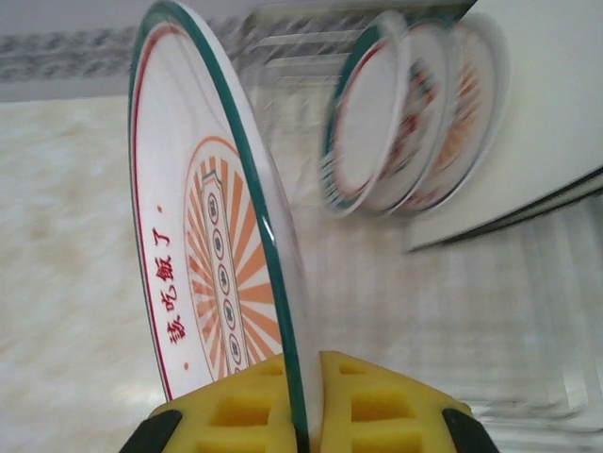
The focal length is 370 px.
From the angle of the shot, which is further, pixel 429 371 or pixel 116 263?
pixel 116 263

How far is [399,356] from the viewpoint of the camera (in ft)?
1.203

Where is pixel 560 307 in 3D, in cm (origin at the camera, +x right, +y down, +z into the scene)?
(25.8, 7.6, 36.6)

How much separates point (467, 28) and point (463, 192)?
141mm

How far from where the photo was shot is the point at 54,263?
1.446 feet

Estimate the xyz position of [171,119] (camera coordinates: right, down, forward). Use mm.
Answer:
(-59, -50, 166)

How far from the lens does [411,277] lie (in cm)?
39.1

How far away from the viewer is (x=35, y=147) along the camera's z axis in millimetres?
503

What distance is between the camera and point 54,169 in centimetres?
48.8

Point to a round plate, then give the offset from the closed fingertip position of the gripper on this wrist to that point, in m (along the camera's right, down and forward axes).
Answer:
(212,274), offset (-0.042, -0.015, 0.079)

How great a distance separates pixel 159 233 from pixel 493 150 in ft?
0.825

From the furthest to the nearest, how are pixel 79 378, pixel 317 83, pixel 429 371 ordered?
pixel 317 83 → pixel 79 378 → pixel 429 371

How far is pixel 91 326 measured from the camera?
1.344ft

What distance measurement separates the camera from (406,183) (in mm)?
319

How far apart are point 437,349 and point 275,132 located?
31.2 centimetres

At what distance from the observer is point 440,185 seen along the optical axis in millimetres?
317

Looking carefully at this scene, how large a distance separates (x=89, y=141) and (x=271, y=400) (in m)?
0.535

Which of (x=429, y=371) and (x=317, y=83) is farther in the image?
(x=317, y=83)

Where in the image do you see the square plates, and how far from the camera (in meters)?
(542,113), 0.255 meters
